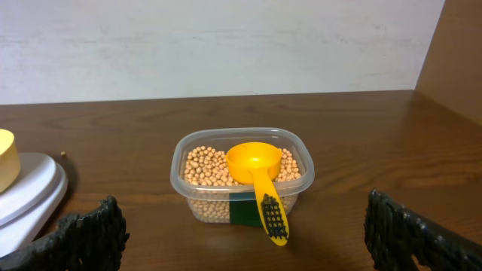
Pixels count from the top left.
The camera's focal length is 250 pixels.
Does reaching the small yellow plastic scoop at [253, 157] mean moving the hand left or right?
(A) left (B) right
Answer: B
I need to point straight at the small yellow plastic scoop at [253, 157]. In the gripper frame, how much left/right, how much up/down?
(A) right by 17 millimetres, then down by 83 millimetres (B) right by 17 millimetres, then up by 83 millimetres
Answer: A
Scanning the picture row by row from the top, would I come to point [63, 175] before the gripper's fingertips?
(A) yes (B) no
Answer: A
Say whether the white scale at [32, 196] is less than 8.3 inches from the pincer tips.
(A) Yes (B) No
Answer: B
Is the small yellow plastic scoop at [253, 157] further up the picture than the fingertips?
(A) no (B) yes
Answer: B
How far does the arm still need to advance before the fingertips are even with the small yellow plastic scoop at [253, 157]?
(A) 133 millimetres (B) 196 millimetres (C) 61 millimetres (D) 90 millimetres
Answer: B
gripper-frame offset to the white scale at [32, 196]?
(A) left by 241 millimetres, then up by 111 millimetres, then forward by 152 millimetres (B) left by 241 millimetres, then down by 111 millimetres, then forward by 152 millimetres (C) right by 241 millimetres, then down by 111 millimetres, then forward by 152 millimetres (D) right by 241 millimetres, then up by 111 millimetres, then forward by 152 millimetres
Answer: B
